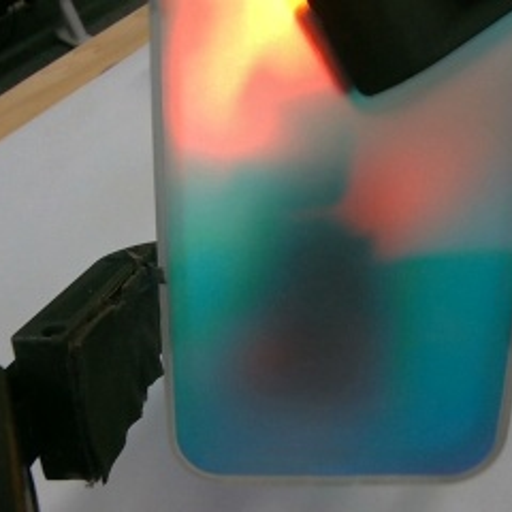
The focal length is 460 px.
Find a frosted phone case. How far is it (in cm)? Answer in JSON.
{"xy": [346, 199], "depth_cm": 7.7}
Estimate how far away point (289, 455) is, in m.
0.089
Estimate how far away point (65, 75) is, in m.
0.435
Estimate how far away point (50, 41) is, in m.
1.737
